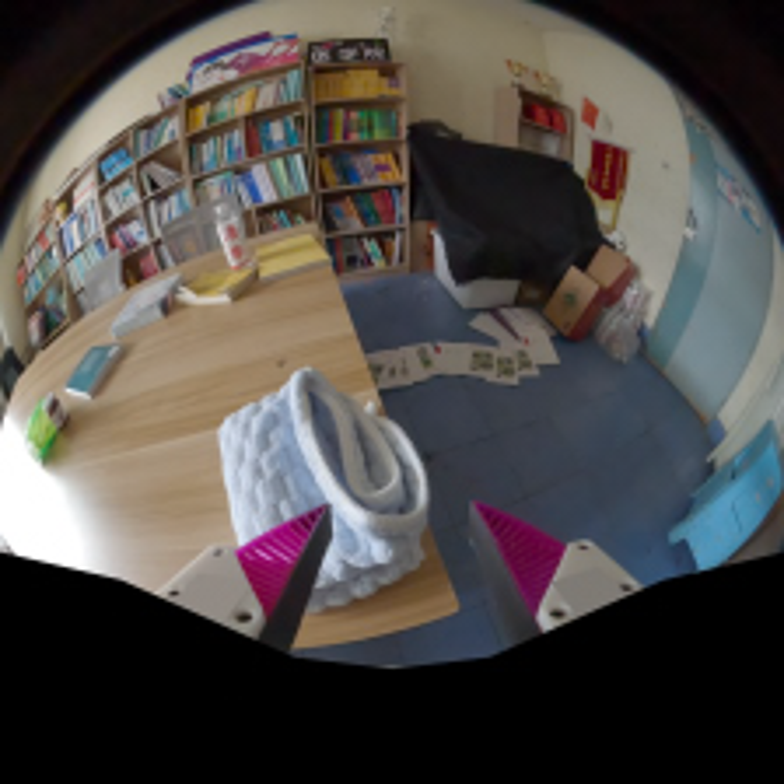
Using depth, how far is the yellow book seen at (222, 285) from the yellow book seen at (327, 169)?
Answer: Best guess: 1470 millimeters.
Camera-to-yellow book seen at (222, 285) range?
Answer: The camera is 648 millimeters from the yellow book seen at (222, 285).
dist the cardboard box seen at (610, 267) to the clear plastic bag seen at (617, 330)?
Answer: That's roughly 419 millimeters.
